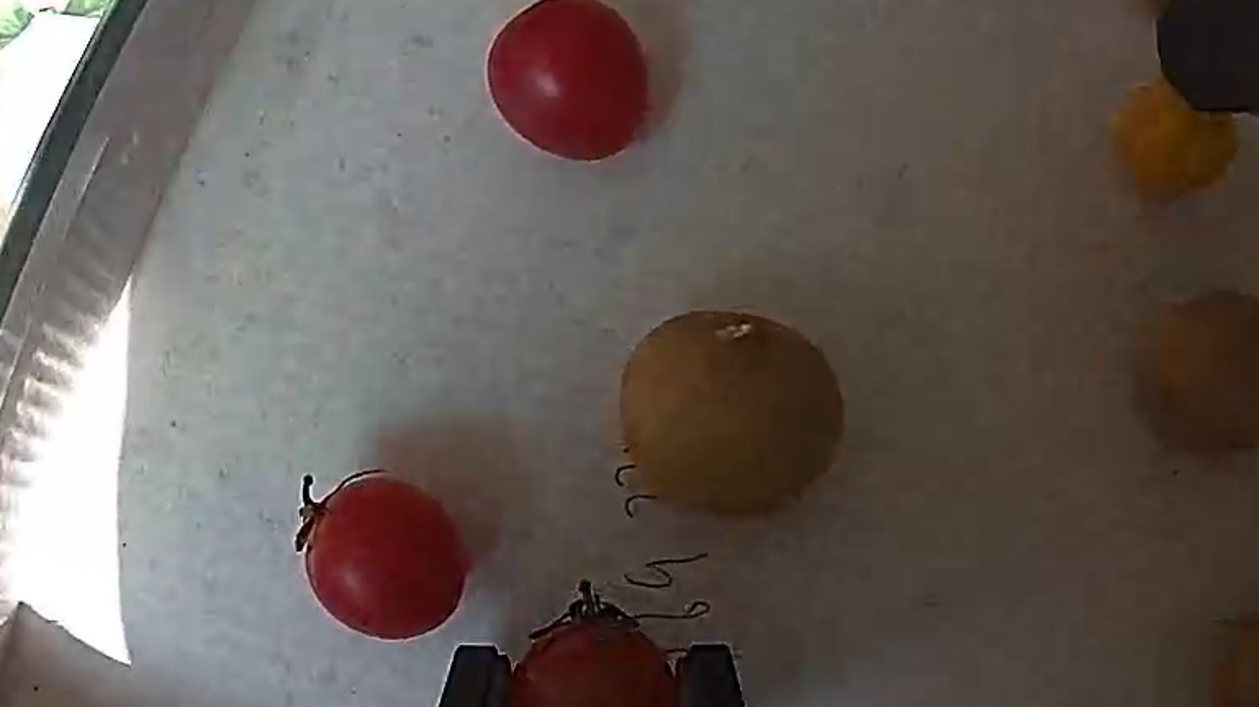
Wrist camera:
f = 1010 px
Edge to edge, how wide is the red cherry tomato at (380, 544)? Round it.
0.02 meters.
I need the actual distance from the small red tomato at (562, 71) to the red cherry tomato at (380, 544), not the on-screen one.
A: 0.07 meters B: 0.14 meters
A
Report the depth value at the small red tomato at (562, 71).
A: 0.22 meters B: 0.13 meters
B
